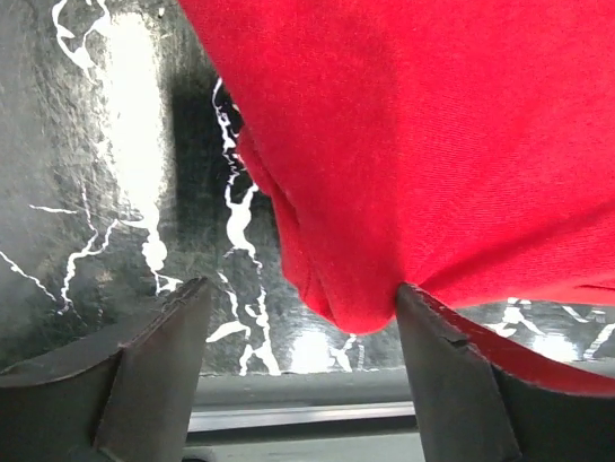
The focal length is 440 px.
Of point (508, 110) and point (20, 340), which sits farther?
point (20, 340)

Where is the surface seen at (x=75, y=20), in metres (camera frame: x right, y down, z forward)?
(-0.070, -0.064, 0.133)

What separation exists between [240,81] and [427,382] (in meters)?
0.101

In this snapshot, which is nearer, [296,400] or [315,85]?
[315,85]

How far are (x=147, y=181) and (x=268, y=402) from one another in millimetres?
120

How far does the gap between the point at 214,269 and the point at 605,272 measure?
152mm

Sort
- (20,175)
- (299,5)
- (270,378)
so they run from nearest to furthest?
(299,5), (20,175), (270,378)

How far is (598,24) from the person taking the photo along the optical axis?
0.149 m

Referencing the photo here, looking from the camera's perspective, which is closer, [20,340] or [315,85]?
[315,85]

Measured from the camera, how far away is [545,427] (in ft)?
0.194

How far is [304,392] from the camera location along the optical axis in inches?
8.28

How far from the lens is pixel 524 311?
0.207m

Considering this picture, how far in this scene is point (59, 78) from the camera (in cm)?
13.9

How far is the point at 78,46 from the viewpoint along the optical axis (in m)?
0.136

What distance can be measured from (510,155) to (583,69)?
0.039 meters

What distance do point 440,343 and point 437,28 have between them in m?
0.098

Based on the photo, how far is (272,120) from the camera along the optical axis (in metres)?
0.138

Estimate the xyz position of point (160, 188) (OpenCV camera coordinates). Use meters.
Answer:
(-0.053, -0.015, 0.158)

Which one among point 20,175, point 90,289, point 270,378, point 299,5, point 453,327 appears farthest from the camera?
point 270,378

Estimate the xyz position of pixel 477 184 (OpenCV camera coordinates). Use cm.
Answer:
(6.2, -1.7, 15.9)

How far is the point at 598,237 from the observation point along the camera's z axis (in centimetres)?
16.7

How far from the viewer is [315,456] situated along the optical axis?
229mm

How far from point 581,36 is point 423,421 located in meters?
0.138
